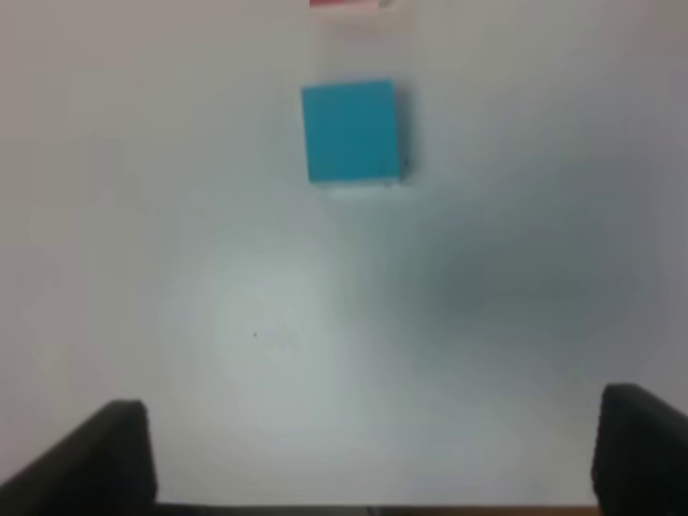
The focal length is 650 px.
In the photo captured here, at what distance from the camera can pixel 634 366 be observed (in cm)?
30.8

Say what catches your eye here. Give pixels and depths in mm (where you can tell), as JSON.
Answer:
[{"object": "red block", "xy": [331, 1]}, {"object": "blue block", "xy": [352, 129], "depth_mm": 281}]

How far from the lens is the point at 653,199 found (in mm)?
305

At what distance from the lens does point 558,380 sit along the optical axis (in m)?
0.31

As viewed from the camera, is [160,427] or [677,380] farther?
[160,427]

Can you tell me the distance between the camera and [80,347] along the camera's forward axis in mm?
340

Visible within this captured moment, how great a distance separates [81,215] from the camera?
0.34 meters

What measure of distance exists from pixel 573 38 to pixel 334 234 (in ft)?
0.48

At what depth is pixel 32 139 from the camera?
338 mm

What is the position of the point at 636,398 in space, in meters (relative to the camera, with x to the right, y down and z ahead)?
(0.050, 0.023, 0.112)

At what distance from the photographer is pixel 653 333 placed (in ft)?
1.00

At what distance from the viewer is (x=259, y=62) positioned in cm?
32.4

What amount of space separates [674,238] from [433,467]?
0.16 m

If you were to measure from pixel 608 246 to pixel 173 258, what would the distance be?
0.21 m

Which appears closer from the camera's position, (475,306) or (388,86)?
(388,86)

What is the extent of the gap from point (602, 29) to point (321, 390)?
0.22 m

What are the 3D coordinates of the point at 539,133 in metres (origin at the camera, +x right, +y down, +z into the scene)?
(0.094, -0.061, 0.310)
